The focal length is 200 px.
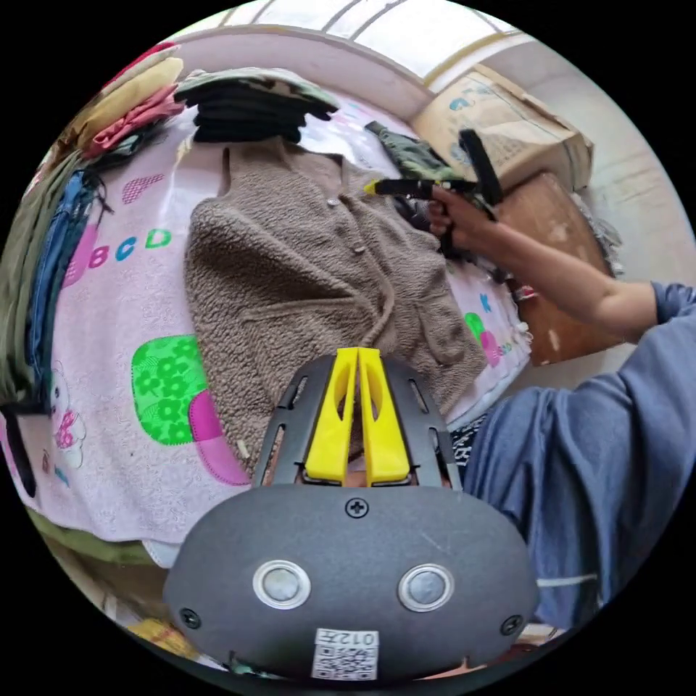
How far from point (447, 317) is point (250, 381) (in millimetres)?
375

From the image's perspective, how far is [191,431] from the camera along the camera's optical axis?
168 mm

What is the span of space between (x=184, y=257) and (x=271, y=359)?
0.182 meters

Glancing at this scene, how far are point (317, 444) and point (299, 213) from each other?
13.14 inches

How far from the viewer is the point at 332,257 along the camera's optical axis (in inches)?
11.35

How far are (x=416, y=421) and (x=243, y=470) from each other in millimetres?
204

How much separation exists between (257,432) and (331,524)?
18.7 cm

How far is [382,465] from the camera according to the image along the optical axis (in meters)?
0.064

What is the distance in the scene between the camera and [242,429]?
7.52 inches

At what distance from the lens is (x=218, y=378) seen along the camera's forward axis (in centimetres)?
19.1

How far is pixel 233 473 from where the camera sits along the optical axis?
180 millimetres

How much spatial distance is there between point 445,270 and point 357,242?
0.237 metres

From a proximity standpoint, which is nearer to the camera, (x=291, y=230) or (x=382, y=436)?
(x=382, y=436)

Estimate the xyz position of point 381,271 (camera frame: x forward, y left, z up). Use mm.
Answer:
(334, -51, 144)

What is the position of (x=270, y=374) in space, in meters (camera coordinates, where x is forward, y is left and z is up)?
(0.217, 0.091, -0.022)

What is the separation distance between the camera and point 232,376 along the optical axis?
19.8 centimetres

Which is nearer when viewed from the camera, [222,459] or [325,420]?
[325,420]

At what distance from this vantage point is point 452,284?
1.702ft

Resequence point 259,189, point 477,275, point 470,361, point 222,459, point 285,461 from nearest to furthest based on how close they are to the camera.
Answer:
point 285,461 → point 222,459 → point 259,189 → point 470,361 → point 477,275

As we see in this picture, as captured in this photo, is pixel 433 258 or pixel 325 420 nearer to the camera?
pixel 325 420

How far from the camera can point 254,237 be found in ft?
0.650

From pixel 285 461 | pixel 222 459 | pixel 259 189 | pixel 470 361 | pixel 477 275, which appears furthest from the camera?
pixel 477 275

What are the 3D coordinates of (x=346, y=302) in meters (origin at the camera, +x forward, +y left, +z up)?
(0.284, 0.008, 0.074)
